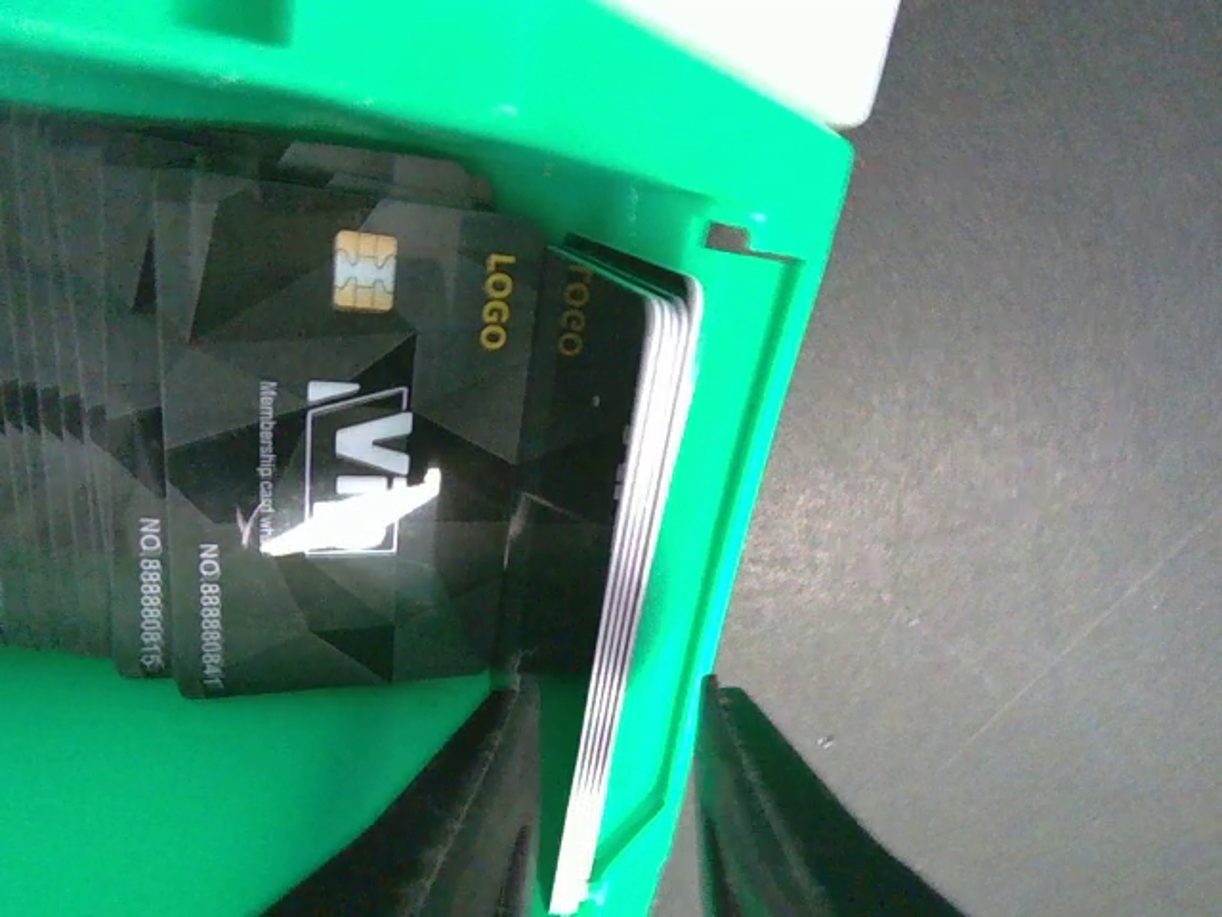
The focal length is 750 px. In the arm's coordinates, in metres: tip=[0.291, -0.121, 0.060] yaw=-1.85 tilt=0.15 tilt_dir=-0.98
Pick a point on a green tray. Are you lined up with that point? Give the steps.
Green tray: at (764, 383)
Spot straight below the gripper: (617, 723)
Offset right in the picture ≈ 0.021 m
Offset up in the picture ≈ 0.040 m
Picture right, in the arm's axes = (cos(yaw), sin(yaw)) = (cos(-1.85), sin(-1.85)) = (-0.276, -0.961)
Picture up, in the arm's axes = (-sin(yaw), cos(yaw)) = (0.961, -0.276)
Move = offset right × picture right + offset up × picture up = 0.021 × (-0.276, -0.961) + 0.040 × (0.961, -0.276) = (0.033, -0.031) m
Goal = tip + move = (0.291, -0.121) + (0.033, -0.031) = (0.324, -0.152) m
Length of the move = √(0.033² + (-0.031)²) = 0.045 m
Lined up (within 0.02 m)? 0.045 ≥ 0.02, so no
